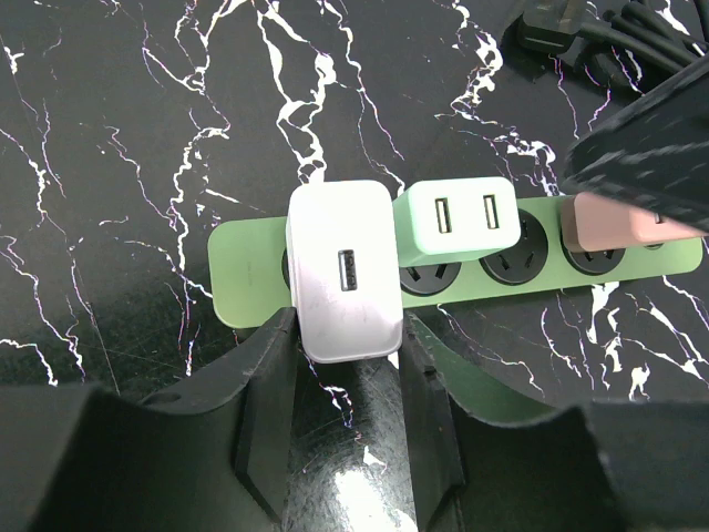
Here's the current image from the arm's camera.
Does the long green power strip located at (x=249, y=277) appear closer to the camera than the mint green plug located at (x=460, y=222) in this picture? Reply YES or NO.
NO.
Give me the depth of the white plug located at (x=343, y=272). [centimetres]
13.1
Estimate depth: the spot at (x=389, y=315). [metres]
0.132
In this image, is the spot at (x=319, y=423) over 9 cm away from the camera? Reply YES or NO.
YES.
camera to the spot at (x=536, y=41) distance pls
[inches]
10.4
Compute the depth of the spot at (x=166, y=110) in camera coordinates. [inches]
8.9
